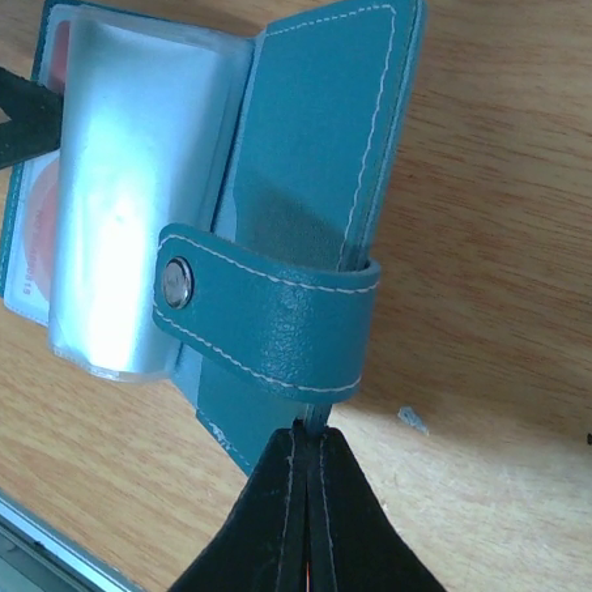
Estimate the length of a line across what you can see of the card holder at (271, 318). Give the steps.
True span ≈ 9.9 cm
Edges: (231, 456), (310, 11)
Apparent span = √((310 - 231)² + (456 - 11)²) = 452 px
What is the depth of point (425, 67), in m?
0.13
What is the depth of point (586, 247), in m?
0.12
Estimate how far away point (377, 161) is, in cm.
8.2
